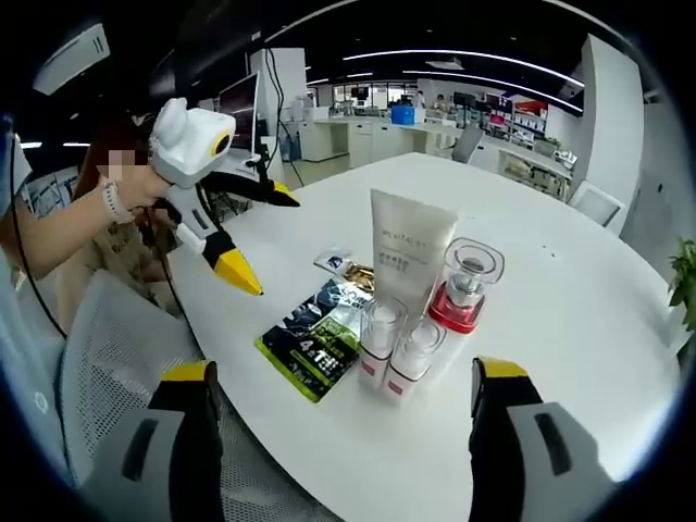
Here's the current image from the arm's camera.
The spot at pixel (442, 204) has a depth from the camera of 55 cm.
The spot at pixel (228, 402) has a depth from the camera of 20 cm.
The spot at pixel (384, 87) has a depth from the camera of 437 cm.
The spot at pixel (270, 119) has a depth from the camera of 330 cm.
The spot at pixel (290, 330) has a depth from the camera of 28 cm.
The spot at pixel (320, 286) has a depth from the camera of 34 cm.
